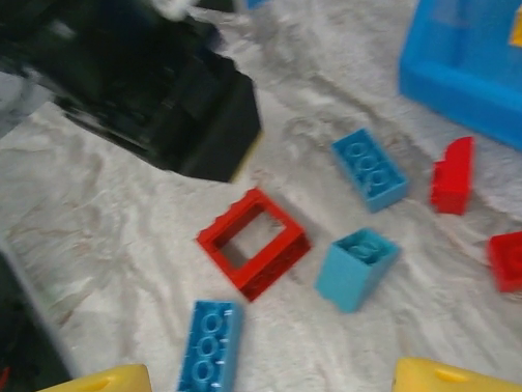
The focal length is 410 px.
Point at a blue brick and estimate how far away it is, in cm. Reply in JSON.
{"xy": [210, 356], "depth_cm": 27.2}
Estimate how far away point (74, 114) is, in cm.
19.4
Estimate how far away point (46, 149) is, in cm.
46.2
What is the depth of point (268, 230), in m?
0.330
